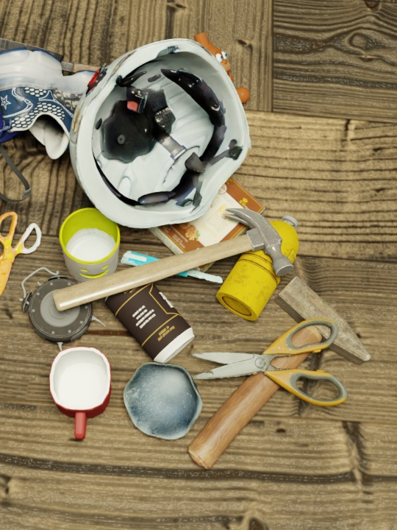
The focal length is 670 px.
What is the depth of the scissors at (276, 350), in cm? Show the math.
Edges: (193, 355), (336, 336)
Actual size parallel to the image plane ~ 20.2 cm
Apparent size = sqrt((336 - 193)**2 + (355 - 336)**2) = 144 px
Distance from the camera = focal length * actual size / apparent size = 670 * 20.2 / 144 = 94.0 cm
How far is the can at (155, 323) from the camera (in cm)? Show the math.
Edges: (123, 292), (177, 354)
Actual size parallel to the image plane ~ 11.8 cm
Apparent size = sqrt((177 - 123)**2 + (354 - 292)**2) = 82 px
Distance from the camera = focal length * actual size / apparent size = 670 * 11.8 / 82 = 96.4 cm
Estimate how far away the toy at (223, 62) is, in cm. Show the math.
Edges: (200, 33), (249, 99)
Actual size parallel to the image plane ~ 13.2 cm
Apparent size = sqrt((249 - 200)**2 + (99 - 33)**2) = 82 px
Distance from the camera = focal length * actual size / apparent size = 670 * 13.2 / 82 = 107.9 cm
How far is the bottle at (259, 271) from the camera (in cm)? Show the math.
Edges: (290, 222), (231, 312)
Actual size parallel to the image plane ~ 16.0 cm
Apparent size = sqrt((290 - 231)**2 + (312 - 222)**2) = 108 px
Distance from the camera = focal length * actual size / apparent size = 670 * 16.0 / 108 = 99.3 cm
